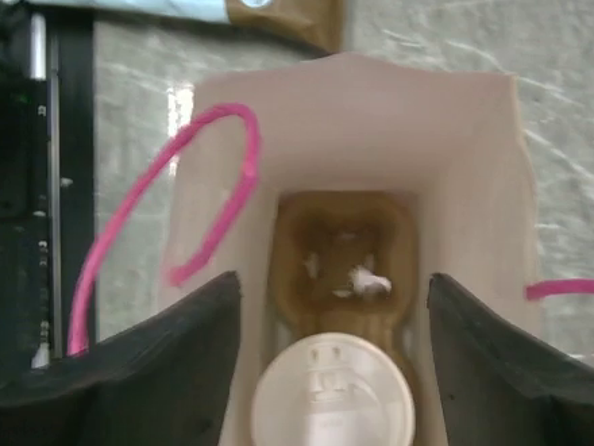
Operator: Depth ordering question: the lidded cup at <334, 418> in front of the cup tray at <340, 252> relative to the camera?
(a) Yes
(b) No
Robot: a
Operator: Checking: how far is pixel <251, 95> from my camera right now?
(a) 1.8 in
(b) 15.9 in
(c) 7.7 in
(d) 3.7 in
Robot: c
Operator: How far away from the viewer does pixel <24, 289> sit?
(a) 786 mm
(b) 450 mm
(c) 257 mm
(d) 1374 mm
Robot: b
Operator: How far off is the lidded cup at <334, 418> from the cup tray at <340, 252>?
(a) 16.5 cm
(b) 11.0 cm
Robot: a
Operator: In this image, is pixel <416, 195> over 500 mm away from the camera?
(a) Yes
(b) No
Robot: b
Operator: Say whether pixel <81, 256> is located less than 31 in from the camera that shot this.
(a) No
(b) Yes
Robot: b
